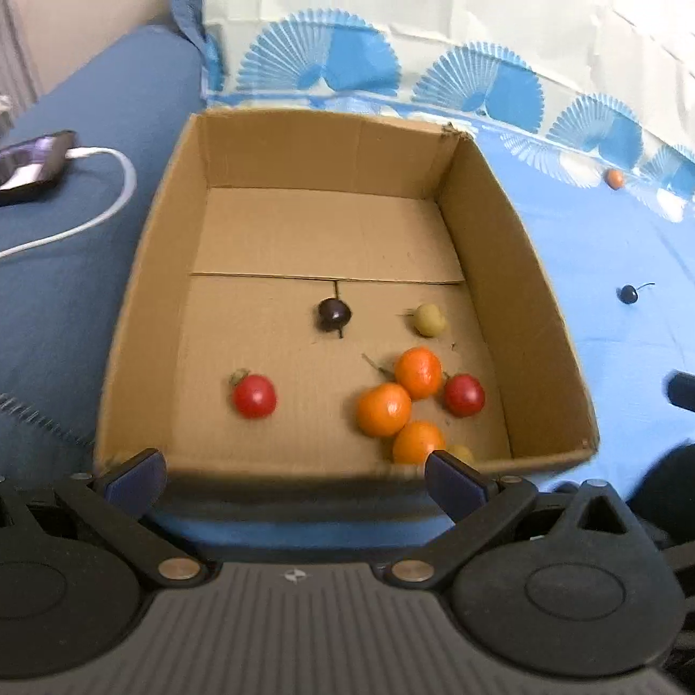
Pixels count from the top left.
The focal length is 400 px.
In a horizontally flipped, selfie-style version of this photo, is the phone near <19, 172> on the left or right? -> right
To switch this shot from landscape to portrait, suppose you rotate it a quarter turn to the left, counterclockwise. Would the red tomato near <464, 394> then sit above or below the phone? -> above
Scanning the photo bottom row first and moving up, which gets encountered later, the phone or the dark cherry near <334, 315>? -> the phone
